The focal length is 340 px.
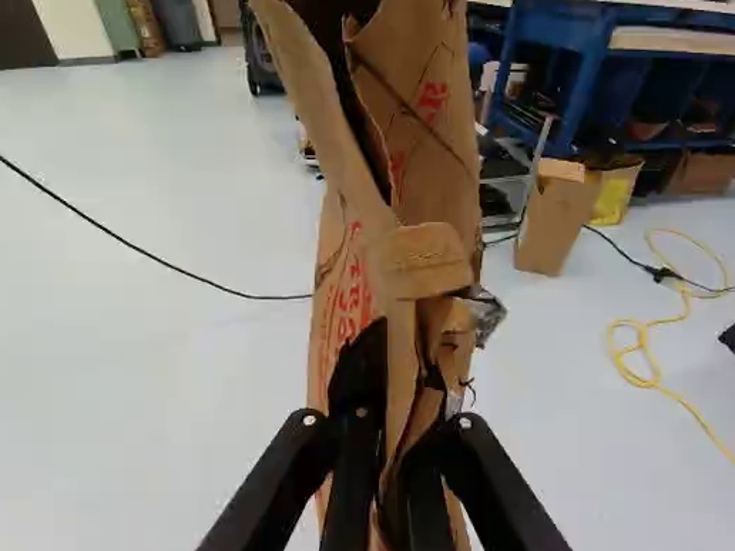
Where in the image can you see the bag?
(416, 161)

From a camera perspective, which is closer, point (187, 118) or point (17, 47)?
point (187, 118)

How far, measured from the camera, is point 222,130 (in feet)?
9.232

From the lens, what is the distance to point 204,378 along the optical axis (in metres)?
1.119

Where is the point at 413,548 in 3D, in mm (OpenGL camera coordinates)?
(12, -69, -84)

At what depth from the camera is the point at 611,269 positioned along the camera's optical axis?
4.973 ft

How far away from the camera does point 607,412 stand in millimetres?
1007

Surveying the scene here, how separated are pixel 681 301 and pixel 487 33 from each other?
2.517m

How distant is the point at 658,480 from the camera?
0.861 meters

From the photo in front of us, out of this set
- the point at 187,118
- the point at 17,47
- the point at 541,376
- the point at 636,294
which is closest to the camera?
the point at 541,376

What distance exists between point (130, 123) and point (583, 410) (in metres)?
3.686

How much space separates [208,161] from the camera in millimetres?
2357

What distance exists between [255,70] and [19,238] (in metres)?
2.458

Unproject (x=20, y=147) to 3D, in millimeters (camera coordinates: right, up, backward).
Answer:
(-2520, 933, -2529)

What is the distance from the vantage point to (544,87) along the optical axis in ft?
6.657

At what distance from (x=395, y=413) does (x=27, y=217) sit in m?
2.492

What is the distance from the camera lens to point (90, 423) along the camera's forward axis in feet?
3.314

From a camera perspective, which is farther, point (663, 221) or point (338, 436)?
point (663, 221)
